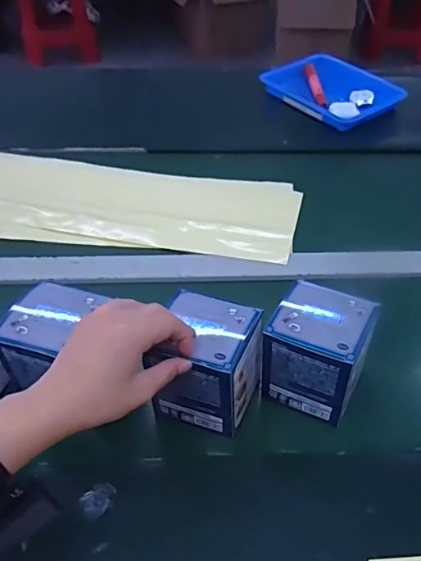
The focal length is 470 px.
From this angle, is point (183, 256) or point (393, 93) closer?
point (183, 256)

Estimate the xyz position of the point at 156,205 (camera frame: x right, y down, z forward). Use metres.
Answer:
(-0.071, -0.094, 0.705)

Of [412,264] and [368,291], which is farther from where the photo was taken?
[368,291]

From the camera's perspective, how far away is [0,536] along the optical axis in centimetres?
29.1

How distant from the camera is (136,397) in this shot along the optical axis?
0.327 metres

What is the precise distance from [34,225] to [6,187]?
0.092m

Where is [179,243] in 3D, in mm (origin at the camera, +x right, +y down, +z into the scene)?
(-37, -39, 638)

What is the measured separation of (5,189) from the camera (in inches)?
28.73

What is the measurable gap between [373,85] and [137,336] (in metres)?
0.788

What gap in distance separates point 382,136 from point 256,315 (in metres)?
0.569

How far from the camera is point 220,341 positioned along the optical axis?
38.0cm

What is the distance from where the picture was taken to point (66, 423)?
0.297 meters

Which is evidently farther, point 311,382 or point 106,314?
point 311,382

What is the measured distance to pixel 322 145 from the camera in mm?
823

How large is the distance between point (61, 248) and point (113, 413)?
36.4cm

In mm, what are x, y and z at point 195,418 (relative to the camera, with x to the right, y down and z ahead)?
(-14, 128, 419)

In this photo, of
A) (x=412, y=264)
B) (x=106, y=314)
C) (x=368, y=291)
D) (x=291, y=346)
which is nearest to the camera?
(x=106, y=314)

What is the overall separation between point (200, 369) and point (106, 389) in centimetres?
8.8

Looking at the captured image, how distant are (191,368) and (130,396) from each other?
0.066m

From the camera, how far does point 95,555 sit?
33.7cm

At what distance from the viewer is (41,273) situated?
2.002ft

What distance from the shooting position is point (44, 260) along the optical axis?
24.61 inches

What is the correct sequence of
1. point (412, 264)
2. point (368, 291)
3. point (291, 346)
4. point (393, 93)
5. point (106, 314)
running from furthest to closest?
point (393, 93)
point (368, 291)
point (412, 264)
point (291, 346)
point (106, 314)
